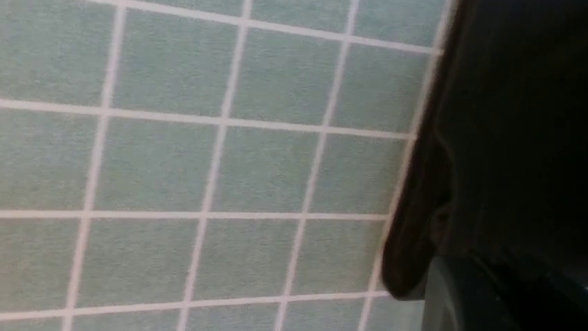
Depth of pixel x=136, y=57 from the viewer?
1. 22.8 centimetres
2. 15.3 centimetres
1
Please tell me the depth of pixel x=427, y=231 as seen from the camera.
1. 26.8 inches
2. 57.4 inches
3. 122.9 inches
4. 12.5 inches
4
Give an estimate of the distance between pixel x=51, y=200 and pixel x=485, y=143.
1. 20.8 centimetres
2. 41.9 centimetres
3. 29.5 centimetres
1
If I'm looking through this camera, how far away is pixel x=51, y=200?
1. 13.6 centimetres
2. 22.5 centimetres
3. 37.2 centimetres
2
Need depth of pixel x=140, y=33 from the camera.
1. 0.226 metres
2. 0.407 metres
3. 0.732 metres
1
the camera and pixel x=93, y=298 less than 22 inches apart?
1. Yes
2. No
1
